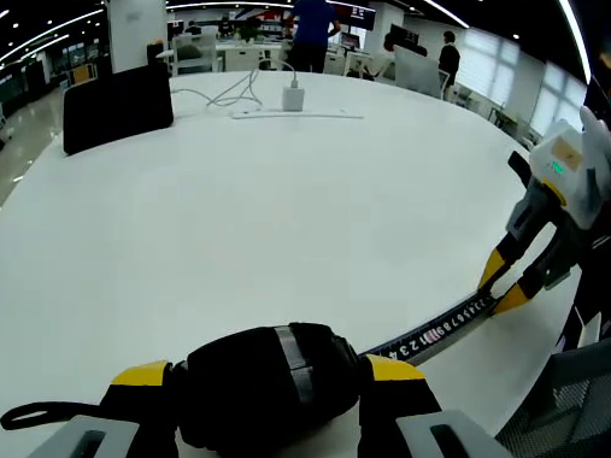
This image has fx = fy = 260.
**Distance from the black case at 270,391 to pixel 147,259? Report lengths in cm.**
Around 17.9 centimetres, point to point.

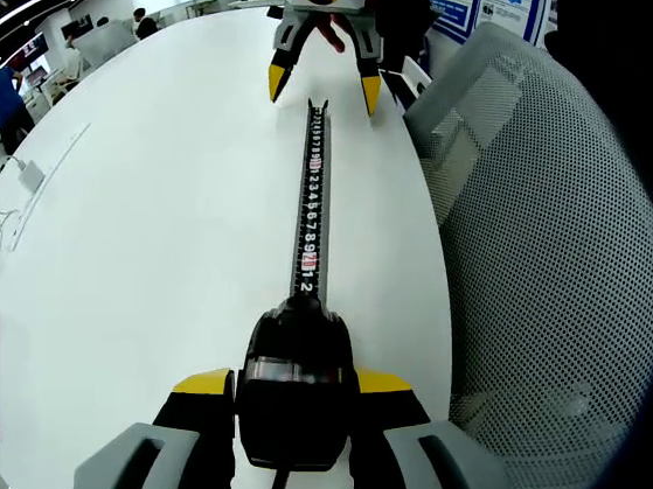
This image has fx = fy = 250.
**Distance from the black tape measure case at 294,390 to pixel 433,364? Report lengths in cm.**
Around 13.5 centimetres, point to point.

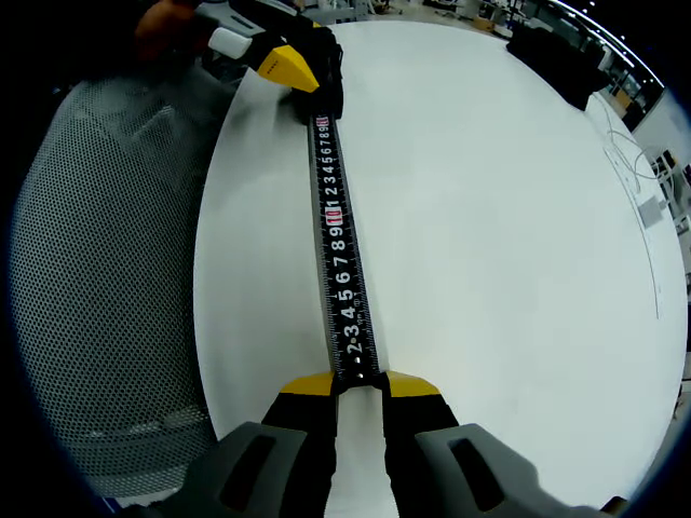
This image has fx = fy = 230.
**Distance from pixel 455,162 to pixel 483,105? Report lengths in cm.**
Around 11.9 centimetres, point to point.

